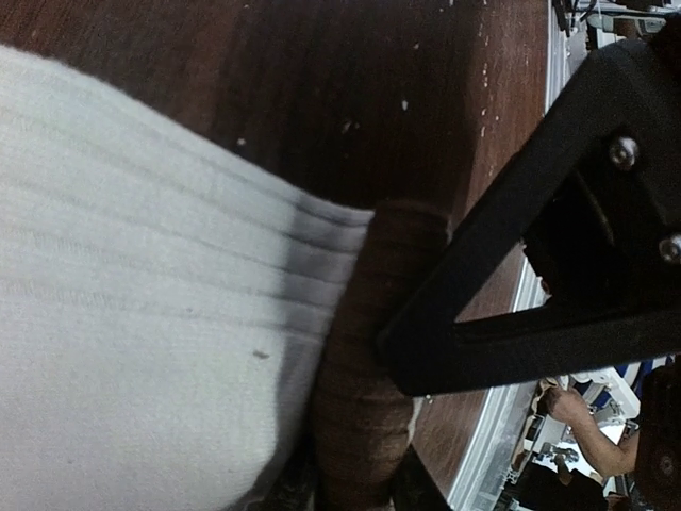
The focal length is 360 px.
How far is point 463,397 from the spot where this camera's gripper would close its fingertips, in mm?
131

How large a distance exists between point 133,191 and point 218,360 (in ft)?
0.118

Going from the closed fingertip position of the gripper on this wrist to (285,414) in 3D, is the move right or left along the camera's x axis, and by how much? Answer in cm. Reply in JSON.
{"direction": "left", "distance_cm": 1.7}

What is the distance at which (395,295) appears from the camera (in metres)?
0.077

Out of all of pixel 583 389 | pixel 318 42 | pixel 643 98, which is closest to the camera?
pixel 643 98

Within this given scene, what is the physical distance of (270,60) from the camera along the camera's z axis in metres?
0.061

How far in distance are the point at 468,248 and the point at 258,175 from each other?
0.043m

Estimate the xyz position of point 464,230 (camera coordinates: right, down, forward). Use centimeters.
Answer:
(2.2, -0.7, 6.6)

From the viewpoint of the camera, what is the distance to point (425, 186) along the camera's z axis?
0.115 m

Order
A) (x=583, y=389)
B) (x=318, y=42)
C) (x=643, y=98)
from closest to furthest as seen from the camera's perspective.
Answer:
(x=643, y=98)
(x=318, y=42)
(x=583, y=389)

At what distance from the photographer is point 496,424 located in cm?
30.0

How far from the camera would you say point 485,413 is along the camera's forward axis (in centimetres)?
26.6

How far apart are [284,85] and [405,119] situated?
0.047 m

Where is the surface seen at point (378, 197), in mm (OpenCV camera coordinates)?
(8, -19, 96)

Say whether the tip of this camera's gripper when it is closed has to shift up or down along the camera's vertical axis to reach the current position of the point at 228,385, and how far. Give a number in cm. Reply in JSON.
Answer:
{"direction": "up", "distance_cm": 2.8}

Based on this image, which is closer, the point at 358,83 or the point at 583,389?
the point at 358,83

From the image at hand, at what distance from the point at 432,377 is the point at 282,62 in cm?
7.1

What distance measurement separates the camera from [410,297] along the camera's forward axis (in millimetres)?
71

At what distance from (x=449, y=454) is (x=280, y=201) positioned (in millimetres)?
216

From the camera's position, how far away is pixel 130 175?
47mm

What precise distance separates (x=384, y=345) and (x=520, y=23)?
0.239 m

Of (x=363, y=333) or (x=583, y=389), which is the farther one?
(x=583, y=389)

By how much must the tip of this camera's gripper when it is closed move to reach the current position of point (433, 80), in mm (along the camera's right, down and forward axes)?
(27, -116, 16)

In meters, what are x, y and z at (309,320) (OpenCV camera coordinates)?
(-0.010, 0.013, 0.084)

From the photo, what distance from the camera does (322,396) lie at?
0.255 ft

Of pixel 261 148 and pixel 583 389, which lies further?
pixel 583 389

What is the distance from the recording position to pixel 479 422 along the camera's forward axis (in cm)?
25.7
